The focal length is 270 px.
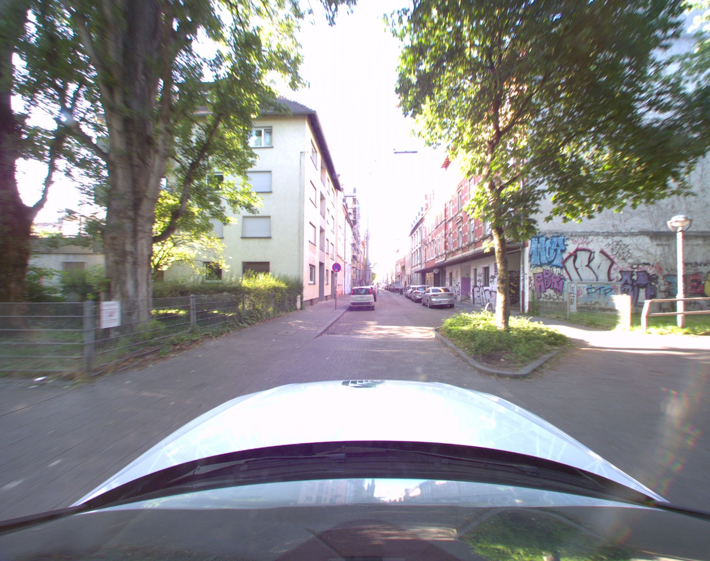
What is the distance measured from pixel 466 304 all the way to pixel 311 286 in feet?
39.3

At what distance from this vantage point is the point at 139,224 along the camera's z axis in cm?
592

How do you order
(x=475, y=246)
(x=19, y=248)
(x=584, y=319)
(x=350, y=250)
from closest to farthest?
(x=19, y=248) → (x=584, y=319) → (x=475, y=246) → (x=350, y=250)

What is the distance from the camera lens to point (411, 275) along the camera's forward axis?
55.7 m

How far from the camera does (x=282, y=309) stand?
1285 cm

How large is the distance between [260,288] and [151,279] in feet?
13.0

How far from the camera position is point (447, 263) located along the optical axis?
947 inches

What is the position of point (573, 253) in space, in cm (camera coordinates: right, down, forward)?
(1061, -123, 1319)

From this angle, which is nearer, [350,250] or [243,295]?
[243,295]

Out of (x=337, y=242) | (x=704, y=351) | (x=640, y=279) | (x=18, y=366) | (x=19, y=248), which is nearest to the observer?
(x=18, y=366)

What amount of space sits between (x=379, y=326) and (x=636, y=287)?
13.2m

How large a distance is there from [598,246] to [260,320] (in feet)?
53.2

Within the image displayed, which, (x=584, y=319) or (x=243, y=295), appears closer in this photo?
(x=243, y=295)

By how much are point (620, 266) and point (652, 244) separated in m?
1.85

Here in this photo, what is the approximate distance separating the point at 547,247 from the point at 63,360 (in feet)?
56.6

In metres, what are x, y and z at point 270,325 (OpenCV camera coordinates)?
(-3.13, 1.60, 9.31)

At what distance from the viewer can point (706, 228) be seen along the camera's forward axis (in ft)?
42.5

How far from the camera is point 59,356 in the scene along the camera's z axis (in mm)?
4938

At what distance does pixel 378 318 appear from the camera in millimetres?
12683

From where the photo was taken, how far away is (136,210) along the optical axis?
586 cm

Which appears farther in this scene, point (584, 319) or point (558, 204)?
point (584, 319)

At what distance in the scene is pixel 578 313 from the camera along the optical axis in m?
11.7

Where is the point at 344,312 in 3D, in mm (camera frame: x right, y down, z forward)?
(-893, 1944, 15468)
